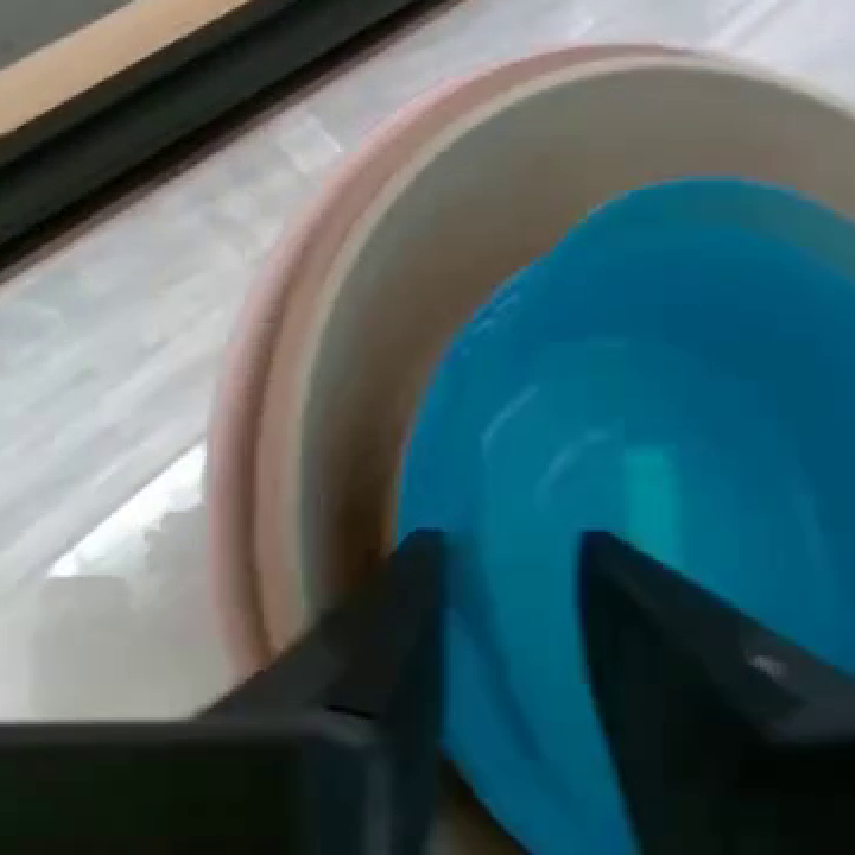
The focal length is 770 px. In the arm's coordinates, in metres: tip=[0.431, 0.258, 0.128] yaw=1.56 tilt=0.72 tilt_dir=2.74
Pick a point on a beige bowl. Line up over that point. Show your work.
Beige bowl: at (616, 122)
Where the gripper would land: (492, 575)
Gap right in the picture: about 0.015 m
Gap up in the picture: about 0.070 m
Picture right, in the arm's axes = (cos(yaw), sin(yaw)) = (cos(1.56), sin(1.56)) = (0.011, 1.000)
Picture up, in the arm's axes = (-sin(yaw), cos(yaw)) = (-1.000, 0.011)
Move = gap right * picture right + gap up * picture up = 0.015 * (0.011, 1.000) + 0.070 * (-1.000, 0.011) = (-0.070, 0.016) m
Goal = tip + move = (0.431, 0.258) + (-0.070, 0.016) = (0.361, 0.274) m
Distance to move = sqrt((-0.070)^2 + 0.016^2) = 0.072 m
Lined up to begin with (within 0.02 m)? 0.072 >= 0.02, so no
